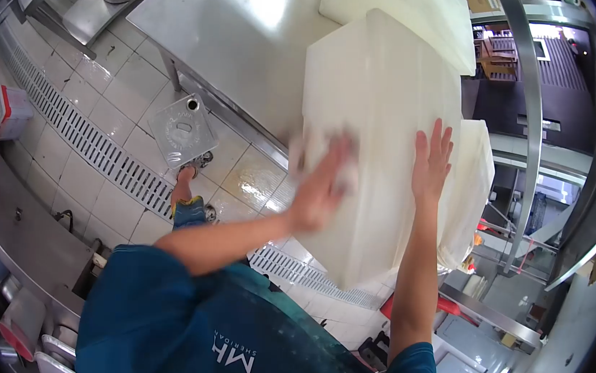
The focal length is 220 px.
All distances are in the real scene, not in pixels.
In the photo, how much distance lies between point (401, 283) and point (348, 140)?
25.9 centimetres

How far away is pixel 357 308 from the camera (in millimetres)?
2122

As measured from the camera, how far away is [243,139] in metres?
1.227

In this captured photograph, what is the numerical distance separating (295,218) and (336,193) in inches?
2.91

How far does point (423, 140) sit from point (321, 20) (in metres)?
0.367

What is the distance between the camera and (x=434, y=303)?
0.285 m

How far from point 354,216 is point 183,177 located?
0.965 metres

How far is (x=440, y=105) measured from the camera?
0.346 meters

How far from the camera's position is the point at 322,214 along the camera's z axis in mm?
320

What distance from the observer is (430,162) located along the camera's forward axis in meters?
0.318

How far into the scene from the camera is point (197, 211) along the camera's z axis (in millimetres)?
654

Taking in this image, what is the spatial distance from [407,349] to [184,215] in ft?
2.235

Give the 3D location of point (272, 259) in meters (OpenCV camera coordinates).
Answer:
(-0.182, 0.514, 1.514)

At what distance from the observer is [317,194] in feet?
1.048

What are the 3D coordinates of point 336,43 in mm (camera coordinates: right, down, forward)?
(69, -245, 323)

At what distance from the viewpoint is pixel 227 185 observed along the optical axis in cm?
123.4

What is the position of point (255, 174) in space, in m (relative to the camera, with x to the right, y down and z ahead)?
(-0.255, -0.071, 1.309)

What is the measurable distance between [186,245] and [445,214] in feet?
1.771
